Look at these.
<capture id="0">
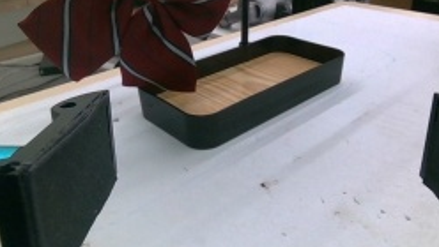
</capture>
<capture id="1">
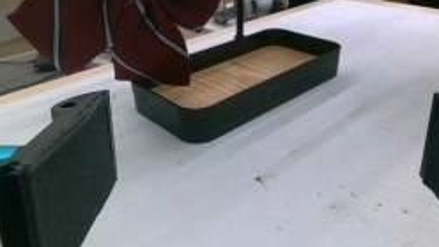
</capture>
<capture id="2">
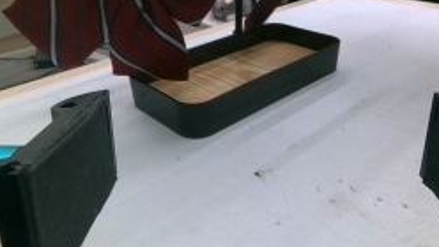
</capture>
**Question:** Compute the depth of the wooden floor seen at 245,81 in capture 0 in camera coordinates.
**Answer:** about 15.1 in

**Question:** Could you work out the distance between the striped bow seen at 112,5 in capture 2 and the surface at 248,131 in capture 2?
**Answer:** about 5.4 in

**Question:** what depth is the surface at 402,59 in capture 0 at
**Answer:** about 17.6 in

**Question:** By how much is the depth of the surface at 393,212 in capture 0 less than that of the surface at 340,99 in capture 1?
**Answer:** 4.5 in

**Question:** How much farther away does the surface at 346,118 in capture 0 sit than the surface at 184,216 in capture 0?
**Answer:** about 3.7 in

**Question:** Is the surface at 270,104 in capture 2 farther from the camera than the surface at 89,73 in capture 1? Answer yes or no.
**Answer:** no

